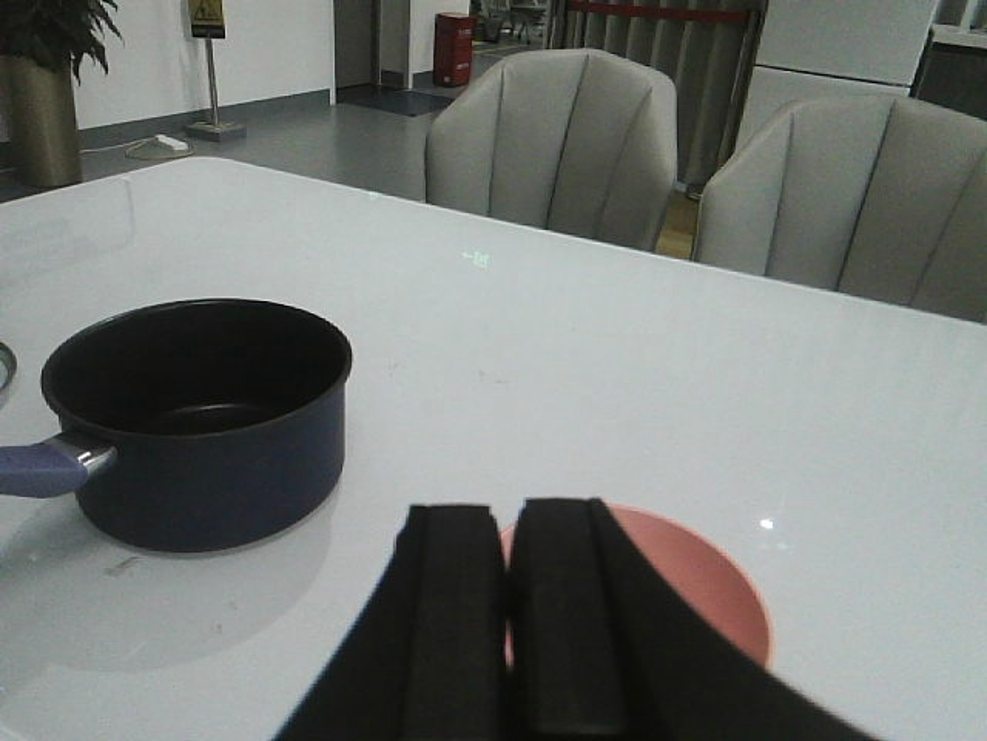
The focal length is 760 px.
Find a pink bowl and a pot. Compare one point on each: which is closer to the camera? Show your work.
Pink bowl: pixel (704, 575), depth ≈ 38.5 cm
Pot: pixel (196, 408), depth ≈ 54.5 cm
Compare the depths: 38.5 < 54.5
Closer to the camera: pink bowl
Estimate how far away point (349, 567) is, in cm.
43.3
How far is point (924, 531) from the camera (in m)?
0.51
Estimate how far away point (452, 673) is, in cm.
7.7
